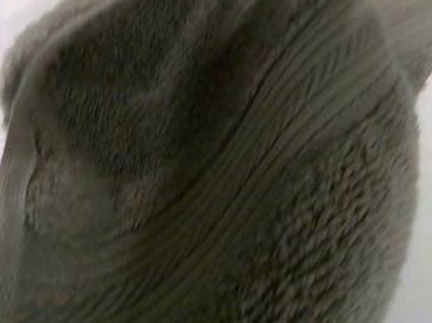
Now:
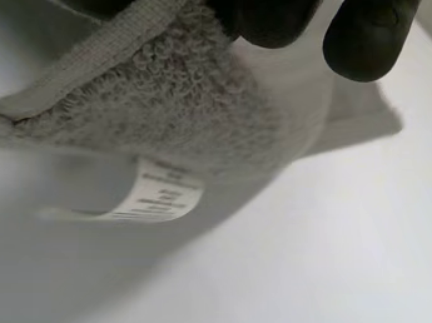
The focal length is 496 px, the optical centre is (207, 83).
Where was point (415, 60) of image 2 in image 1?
out of view
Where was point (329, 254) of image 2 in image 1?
out of view
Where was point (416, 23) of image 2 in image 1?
out of view
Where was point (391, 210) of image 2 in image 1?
out of view
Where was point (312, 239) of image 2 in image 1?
out of view
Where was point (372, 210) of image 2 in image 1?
out of view
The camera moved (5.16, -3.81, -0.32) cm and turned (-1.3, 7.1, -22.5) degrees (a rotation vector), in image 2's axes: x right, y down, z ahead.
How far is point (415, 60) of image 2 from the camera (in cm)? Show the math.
Match in image 1: out of view, so can't triangulate
Depth by eye ≈ 57.1 cm
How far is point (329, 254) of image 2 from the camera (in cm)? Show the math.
Match in image 1: out of view, so can't triangulate
Depth by eye ≈ 28.5 cm
